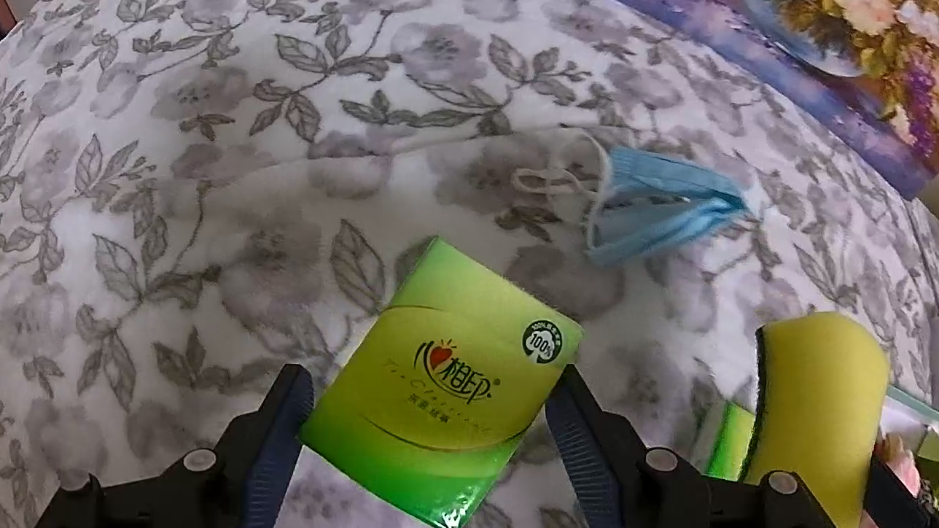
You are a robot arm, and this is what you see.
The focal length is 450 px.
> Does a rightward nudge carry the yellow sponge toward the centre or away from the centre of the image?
away from the centre
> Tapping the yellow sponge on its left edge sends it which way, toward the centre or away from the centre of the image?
away from the centre
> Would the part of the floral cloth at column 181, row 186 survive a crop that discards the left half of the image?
no
